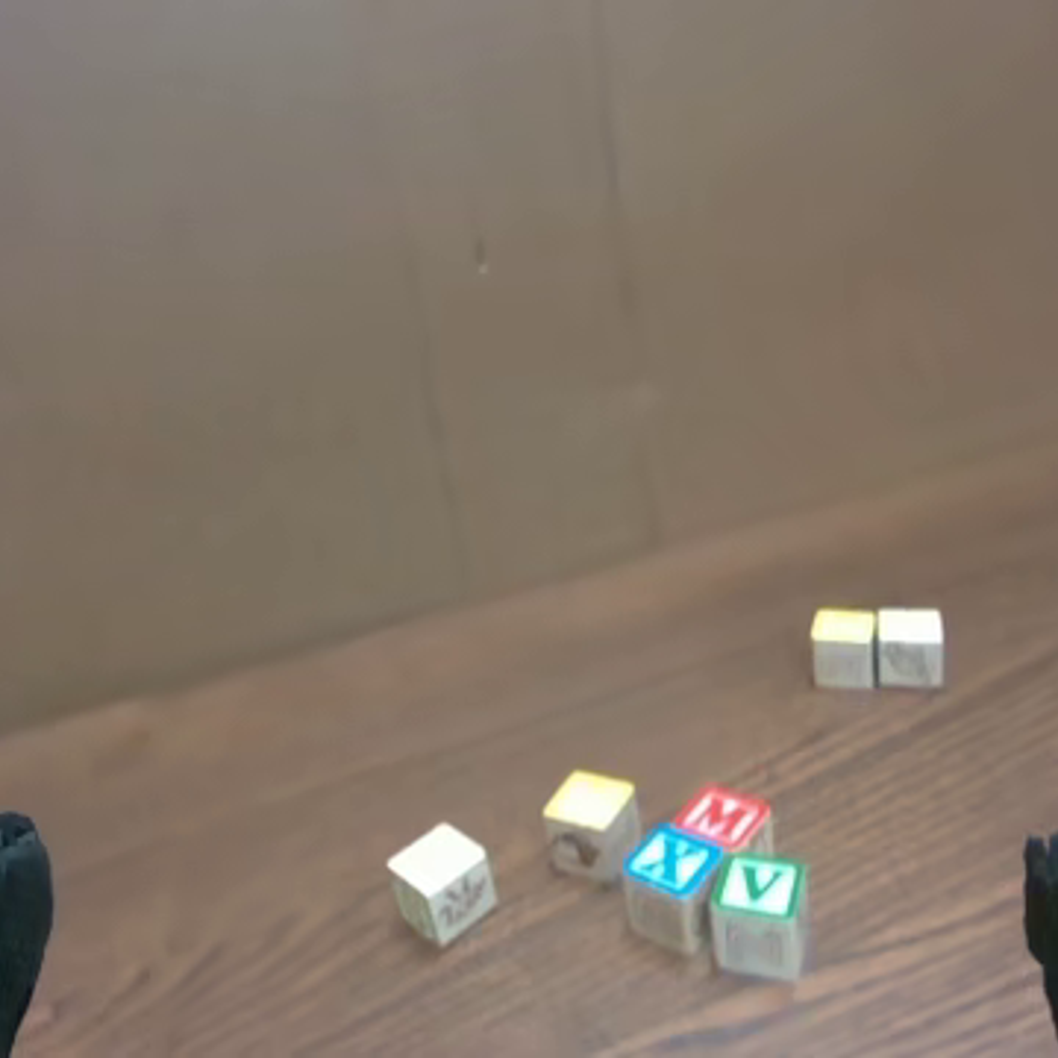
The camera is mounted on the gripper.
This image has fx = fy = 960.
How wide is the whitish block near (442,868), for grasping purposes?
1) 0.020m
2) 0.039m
2)
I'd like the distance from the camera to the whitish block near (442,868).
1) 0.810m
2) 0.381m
2)
